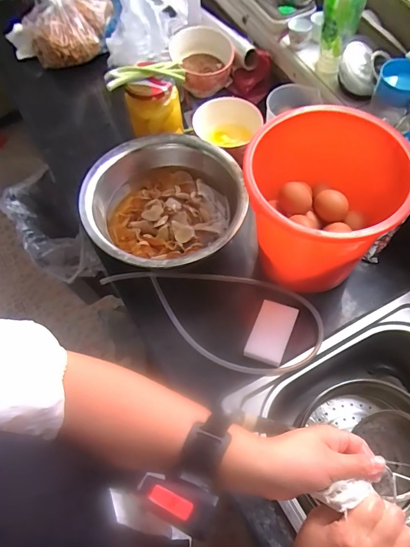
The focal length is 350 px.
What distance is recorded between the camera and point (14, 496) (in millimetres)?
196

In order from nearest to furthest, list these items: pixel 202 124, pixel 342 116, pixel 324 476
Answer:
pixel 324 476, pixel 342 116, pixel 202 124

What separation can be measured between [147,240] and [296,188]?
0.856 feet

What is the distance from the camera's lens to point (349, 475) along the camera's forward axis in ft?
0.852

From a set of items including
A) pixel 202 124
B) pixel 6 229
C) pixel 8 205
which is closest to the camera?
pixel 202 124

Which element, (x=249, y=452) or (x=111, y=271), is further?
(x=111, y=271)

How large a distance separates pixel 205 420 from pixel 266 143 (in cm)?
42.7

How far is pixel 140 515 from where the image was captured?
0.971 ft

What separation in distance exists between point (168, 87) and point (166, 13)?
0.758ft

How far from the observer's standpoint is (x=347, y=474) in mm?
259

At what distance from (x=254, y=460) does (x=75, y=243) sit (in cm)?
71.2

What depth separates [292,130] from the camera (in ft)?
1.845

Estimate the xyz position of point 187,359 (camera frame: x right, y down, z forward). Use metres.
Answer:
(-0.028, 0.154, 0.573)

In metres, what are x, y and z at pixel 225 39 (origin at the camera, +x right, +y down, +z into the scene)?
(0.056, -0.474, 0.929)

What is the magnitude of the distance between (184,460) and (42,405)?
120 mm

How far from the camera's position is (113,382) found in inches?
12.40

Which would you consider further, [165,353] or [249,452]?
[165,353]

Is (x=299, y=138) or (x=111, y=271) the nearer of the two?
(x=299, y=138)

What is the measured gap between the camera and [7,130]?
211.3cm

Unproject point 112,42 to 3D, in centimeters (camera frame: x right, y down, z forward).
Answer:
(-18.7, -46.2, 94.4)

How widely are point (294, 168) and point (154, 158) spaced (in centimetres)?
26.7

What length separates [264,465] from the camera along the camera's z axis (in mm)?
258

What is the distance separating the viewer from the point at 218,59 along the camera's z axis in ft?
3.057
